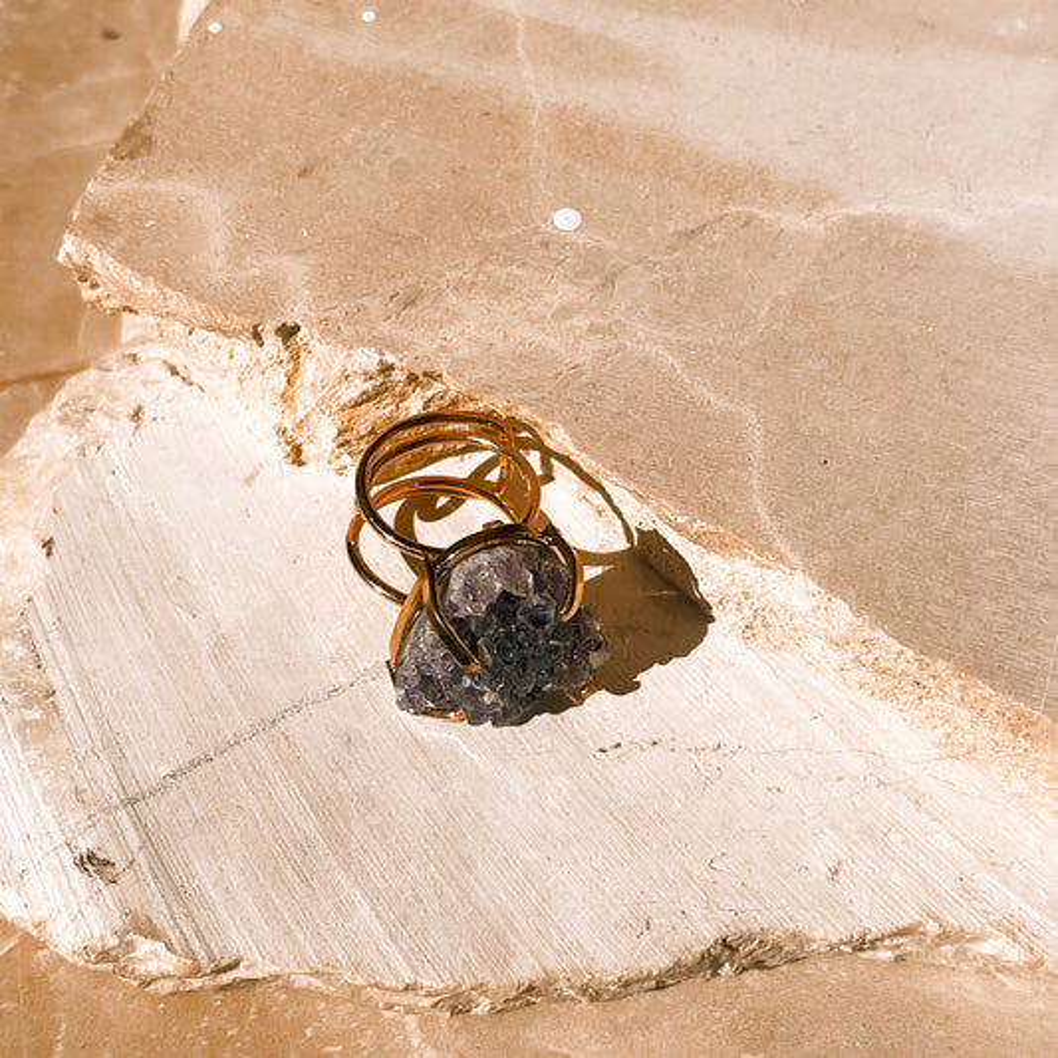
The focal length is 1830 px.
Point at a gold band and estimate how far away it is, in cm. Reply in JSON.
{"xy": [441, 560], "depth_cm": 20.7}
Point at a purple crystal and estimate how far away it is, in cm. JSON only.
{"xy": [501, 640], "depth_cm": 20.4}
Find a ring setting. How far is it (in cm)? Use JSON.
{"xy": [477, 582], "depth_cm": 20.6}
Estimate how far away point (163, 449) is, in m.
0.240
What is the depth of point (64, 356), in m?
0.264
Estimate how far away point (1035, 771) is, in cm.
20.2
